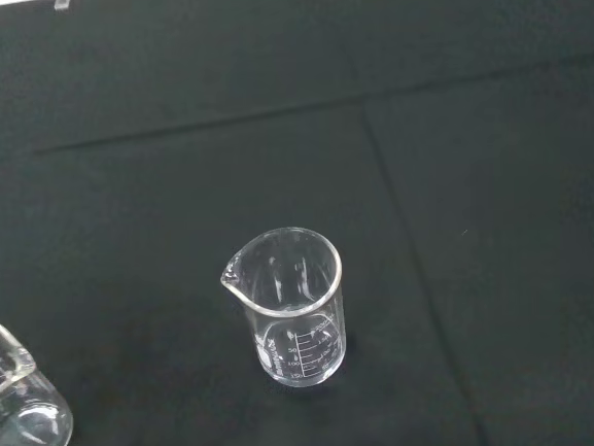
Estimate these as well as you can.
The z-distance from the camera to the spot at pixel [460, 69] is 65.6 centimetres.
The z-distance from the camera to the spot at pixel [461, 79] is 64.5 centimetres.
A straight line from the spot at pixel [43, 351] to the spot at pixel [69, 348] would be 1.9 centimetres long.
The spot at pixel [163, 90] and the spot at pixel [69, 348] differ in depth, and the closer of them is the spot at pixel [69, 348].
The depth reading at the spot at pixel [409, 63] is 67.3 centimetres.
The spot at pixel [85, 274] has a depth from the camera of 52.5 centimetres.
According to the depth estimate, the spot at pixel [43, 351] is 47.9 centimetres from the camera.
